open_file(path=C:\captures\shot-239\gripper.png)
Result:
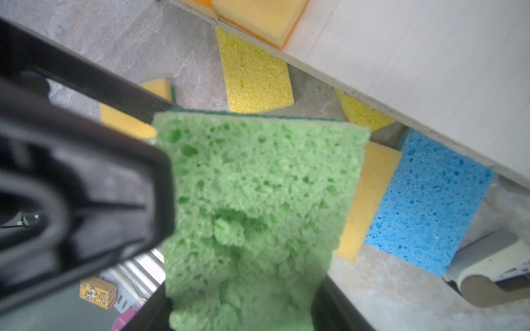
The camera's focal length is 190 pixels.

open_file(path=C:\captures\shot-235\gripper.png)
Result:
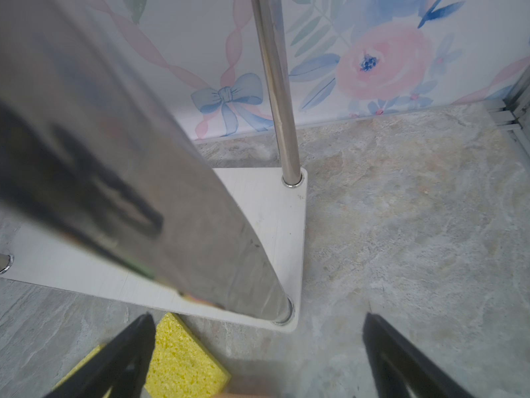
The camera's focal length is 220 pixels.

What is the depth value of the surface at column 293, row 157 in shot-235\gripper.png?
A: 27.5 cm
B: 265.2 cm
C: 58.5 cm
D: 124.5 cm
A: 27.5 cm
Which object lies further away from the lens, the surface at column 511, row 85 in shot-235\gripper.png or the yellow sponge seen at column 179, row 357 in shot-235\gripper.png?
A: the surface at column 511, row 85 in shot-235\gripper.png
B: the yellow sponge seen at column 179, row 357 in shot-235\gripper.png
A: the surface at column 511, row 85 in shot-235\gripper.png
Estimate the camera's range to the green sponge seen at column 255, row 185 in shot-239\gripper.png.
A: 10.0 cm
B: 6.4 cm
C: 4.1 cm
B: 6.4 cm
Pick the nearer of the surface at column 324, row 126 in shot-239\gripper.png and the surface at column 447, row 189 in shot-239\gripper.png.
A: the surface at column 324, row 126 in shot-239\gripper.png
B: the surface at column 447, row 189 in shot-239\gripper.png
A: the surface at column 324, row 126 in shot-239\gripper.png
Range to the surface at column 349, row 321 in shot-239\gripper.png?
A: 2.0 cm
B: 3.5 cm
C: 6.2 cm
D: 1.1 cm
C: 6.2 cm
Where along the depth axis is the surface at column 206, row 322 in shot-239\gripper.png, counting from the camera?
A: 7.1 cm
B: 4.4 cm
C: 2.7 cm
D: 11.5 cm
A: 7.1 cm
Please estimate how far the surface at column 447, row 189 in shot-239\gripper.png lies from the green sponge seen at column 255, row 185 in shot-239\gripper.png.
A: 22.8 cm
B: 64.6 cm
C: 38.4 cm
A: 22.8 cm
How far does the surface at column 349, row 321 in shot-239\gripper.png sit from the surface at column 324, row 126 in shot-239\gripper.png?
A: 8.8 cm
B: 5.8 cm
B: 5.8 cm
